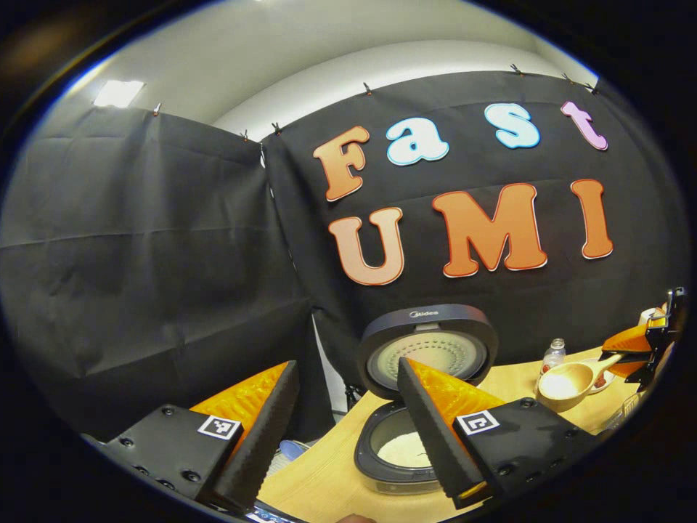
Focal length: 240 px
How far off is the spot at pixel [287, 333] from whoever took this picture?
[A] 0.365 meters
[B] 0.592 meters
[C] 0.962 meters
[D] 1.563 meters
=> [C] 0.962 meters
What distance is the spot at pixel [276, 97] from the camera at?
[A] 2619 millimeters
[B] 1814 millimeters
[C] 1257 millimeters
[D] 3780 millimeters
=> [C] 1257 millimeters
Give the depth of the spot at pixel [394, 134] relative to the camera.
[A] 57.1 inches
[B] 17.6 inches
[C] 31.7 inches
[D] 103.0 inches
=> [C] 31.7 inches
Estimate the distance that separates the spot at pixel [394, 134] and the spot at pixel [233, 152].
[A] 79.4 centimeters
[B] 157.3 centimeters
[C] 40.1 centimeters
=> [A] 79.4 centimeters
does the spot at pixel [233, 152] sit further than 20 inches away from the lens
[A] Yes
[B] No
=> [A] Yes
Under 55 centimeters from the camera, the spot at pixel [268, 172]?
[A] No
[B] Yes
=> [A] No
